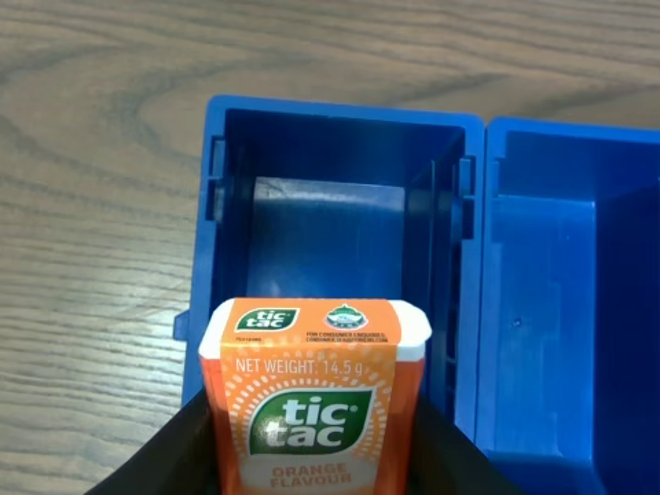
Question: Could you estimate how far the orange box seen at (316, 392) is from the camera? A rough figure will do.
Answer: 7 centimetres

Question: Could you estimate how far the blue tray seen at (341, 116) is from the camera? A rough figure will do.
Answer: 15 centimetres

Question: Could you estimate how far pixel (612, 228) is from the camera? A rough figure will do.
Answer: 23 centimetres

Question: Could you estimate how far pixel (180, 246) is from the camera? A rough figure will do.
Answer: 23 centimetres

